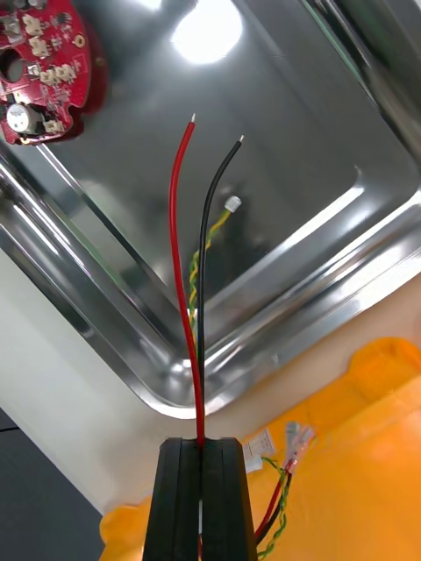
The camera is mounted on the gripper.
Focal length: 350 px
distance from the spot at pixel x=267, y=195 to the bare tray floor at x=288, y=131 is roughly 4 cm
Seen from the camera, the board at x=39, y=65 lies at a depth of 20 cm.
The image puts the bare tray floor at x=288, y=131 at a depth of 21 cm.
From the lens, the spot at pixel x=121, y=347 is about 23 cm away.
